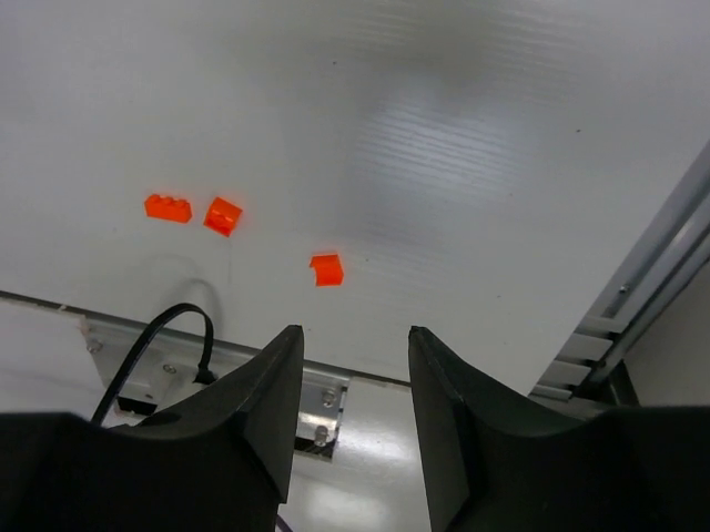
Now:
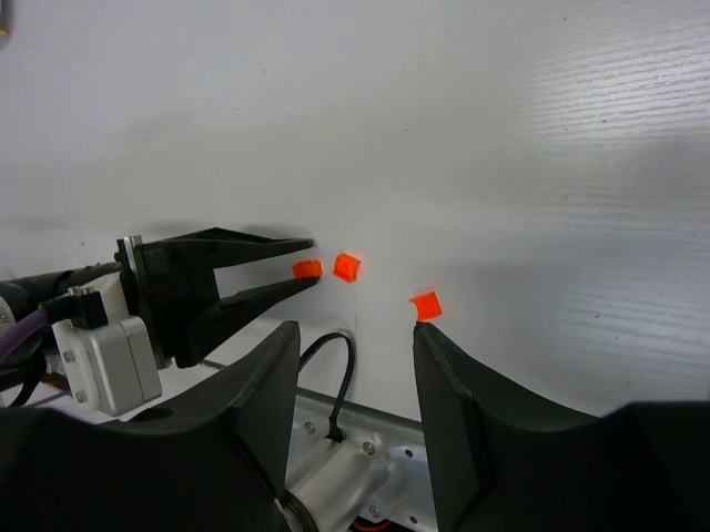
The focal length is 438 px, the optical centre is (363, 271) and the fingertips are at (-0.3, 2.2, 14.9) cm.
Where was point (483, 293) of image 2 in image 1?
[395, 265]
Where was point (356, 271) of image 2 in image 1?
[236, 221]
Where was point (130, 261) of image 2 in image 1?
out of view
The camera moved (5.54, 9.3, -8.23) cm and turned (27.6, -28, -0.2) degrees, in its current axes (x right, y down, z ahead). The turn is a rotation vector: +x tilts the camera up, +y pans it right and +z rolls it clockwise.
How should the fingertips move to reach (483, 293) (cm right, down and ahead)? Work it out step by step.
Match in image 1: (395, 265)
Lens distortion: small
Corrected for the turn = (395, 265) rotated by (-27.6, 28, 0.2) degrees = (666, 521)
Parallax in y = 521 - 293 = 228 px
Pixels from centre = 521 - 271 = 250 px
Depth = (focal length * move down - pixels from centre * move ahead) / parallax = (438 * 9.3 - 250 * (-8.23)) / 228 = (4073.4 - (-2057.5)) / 228 = 6130.9 / 228 = 26.9 cm
Right of the camera = (x - centre x) * depth / focal length = (483 - 363) * 26.9 / 438 = 7.4 cm
Down from the camera = (y - centre y) * depth / focal length = (293 - 271) * 26.9 / 438 = 1.4 cm
From the fingertips = (right, down, depth) - fingertips = (7.4, 1.4, 26.9) - (-0.3, 2.2, 14.9) = (7.7, -0.8, 12.0) cm
If I closed now, would that point be between the fingertips? no
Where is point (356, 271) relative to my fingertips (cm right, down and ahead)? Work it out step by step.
Match in image 1: (236, 221)
Lens distortion: small
Corrected for the turn = (236, 221) rotated by (-27.6, 28, 0.2) degrees = (458, 443)
Parallax in y = 443 - 271 = 172 px
Pixels from centre = 443 - 271 = 172 px
Depth = (focal length * move down - pixels from centre * move ahead) / parallax = (438 * 9.3 - 172 * (-8.23)) / 172 = (4073.4 - (-1415.56)) / 172 = 5488.96 / 172 = 31.9 cm
Right of the camera = (x - centre x) * depth / focal length = (356 - 363) * 31.9 / 438 = -0.5 cm
Down from the camera = (y - centre y) * depth / focal length = (271 - 271) * 31.9 / 438 = 0.0 cm
From the fingertips = (right, down, depth) - fingertips = (-0.5, 0.0, 31.9) - (-0.3, 2.2, 14.9) = (-0.2, -2.2, 17.0) cm
If I closed now, would that point be between the fingertips? no
